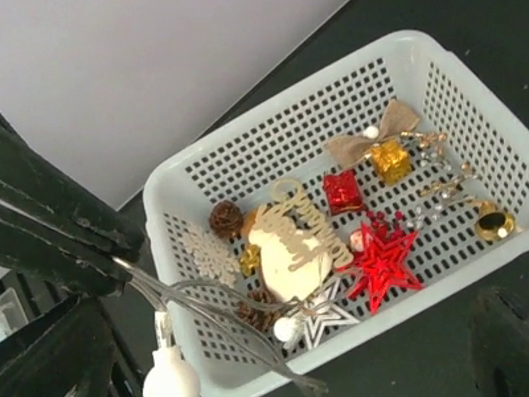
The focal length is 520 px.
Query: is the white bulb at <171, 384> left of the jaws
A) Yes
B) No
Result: A
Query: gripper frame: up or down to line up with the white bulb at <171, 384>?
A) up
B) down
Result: B
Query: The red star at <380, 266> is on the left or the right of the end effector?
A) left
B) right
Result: B
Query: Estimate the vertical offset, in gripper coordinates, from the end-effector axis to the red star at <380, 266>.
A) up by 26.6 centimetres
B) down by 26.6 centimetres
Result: B
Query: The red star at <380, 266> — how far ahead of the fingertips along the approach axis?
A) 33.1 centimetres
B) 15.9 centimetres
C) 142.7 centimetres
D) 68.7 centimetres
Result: A
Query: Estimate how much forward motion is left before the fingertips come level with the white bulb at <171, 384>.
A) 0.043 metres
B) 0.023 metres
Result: B
